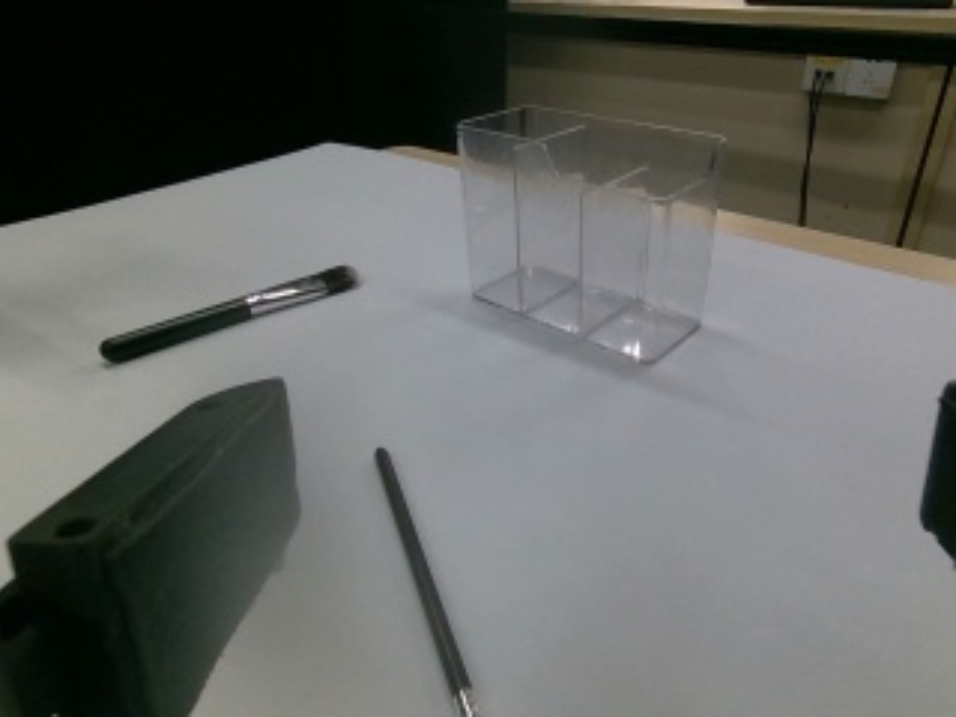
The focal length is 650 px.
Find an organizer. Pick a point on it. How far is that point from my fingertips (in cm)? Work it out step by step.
Where the fingertips would meet: pixel (599, 395), depth ≈ 11.2 cm
Organizer: pixel (587, 186), depth ≈ 29.6 cm
Forward = object depth − fingertip depth = 29.6 − 11.2 = 18.4 cm
Right of the fingertips ≈ 0.9 cm
Down from the fingertips ≈ -8.4 cm
Distance = √(forward² + right² + down²) = √(18.4² + 0.9² + (-8.4)²) = 20.2 cm
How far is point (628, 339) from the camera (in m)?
0.322
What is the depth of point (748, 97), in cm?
143.6
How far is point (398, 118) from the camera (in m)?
1.193
